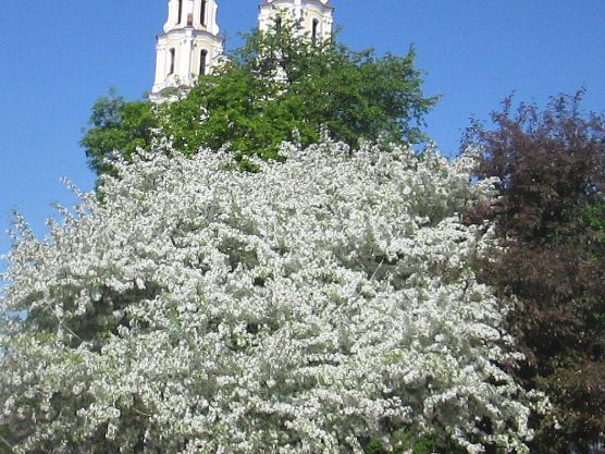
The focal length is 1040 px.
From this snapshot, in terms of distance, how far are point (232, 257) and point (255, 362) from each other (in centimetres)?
266

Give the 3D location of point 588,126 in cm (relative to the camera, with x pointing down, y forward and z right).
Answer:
(-148, 1564, 417)

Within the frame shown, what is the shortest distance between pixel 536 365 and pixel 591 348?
40.0 inches

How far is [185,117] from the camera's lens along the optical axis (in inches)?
1183

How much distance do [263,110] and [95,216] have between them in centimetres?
1489

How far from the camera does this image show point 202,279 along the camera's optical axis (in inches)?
494

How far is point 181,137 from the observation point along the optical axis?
28.9 meters

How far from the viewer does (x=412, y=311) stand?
12590mm

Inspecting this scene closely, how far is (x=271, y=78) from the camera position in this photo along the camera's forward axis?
109 feet

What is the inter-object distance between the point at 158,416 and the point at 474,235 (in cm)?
533

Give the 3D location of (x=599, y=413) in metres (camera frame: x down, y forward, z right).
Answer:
(2.41, 13.97, 3.82)

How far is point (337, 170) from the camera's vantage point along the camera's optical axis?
15.3 metres

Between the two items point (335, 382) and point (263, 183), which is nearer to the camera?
point (335, 382)

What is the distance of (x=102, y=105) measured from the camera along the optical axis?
3910 centimetres

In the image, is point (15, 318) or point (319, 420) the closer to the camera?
point (319, 420)

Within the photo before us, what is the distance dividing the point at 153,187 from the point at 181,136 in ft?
43.5

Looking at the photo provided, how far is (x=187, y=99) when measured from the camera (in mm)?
31052

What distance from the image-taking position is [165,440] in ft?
40.3

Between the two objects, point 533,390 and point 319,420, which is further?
point 533,390

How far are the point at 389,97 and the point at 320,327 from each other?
23389 mm

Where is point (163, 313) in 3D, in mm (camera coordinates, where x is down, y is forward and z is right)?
(1048, 12600, -1700)
